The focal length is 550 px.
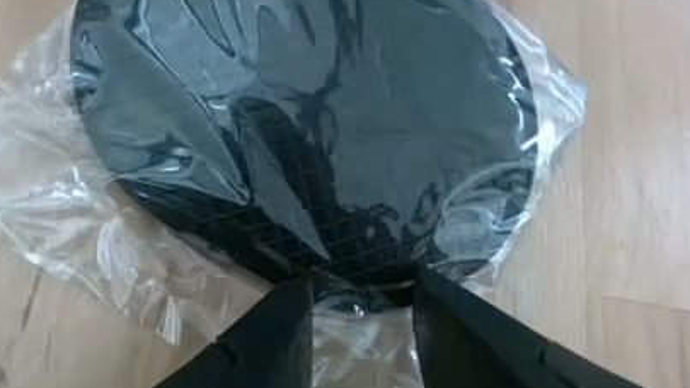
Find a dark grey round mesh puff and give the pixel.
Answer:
(302, 85)

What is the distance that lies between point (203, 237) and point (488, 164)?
53 millimetres

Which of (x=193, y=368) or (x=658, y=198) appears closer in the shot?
(x=193, y=368)

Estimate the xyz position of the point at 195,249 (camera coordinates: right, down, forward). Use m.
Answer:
(-0.026, 0.009, 0.092)

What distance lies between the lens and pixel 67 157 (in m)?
0.089

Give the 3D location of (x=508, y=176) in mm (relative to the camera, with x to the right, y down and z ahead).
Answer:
(30, -3, 105)

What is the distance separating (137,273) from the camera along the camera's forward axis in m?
0.089

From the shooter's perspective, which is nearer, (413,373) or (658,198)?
(413,373)

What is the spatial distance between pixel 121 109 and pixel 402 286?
0.058 m

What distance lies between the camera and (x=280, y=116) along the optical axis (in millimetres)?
97

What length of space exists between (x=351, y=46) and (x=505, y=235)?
45 mm

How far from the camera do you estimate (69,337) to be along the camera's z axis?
0.084 m

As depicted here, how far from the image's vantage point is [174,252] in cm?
9.2

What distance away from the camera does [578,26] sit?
12.5 cm

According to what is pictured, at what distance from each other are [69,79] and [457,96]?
2.74 inches

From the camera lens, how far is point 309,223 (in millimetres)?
95

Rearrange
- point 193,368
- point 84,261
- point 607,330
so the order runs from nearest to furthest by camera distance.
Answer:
point 193,368 → point 84,261 → point 607,330

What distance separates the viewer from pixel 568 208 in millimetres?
113
